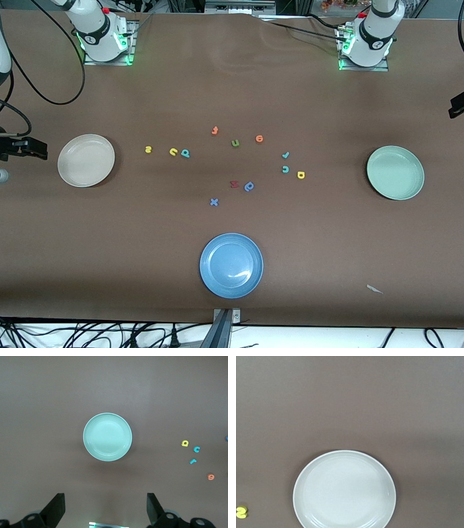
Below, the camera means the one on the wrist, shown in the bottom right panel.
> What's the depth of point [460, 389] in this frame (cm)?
47.5 centimetres.
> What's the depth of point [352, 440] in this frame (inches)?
19.2 inches.
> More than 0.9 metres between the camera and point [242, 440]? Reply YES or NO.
NO.
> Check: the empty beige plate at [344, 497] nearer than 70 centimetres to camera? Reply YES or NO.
YES.
